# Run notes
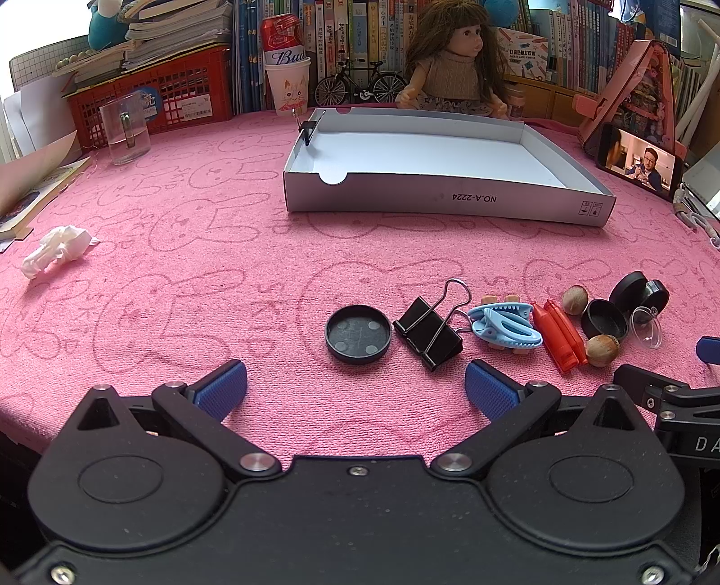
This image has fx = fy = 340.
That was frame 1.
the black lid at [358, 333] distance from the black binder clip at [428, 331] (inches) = 1.4
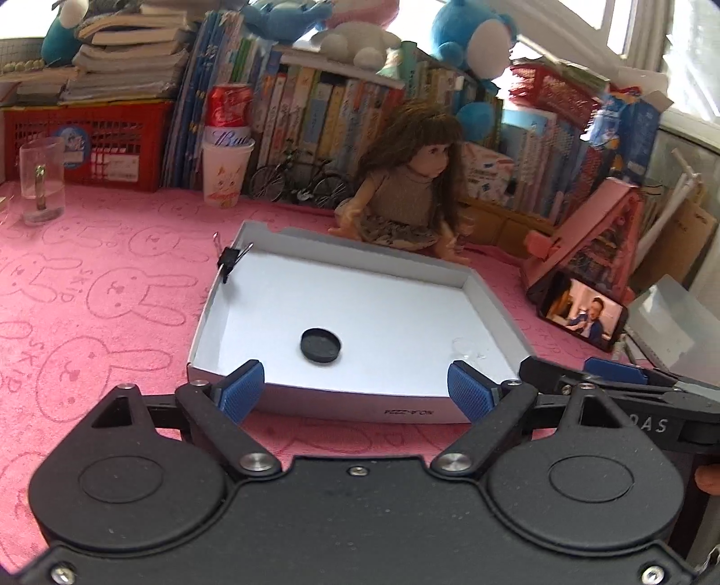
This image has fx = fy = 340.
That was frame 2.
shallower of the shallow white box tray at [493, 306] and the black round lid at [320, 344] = black round lid
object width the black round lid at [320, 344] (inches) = 1.4
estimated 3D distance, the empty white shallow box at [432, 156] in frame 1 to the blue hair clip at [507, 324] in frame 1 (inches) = 10.2
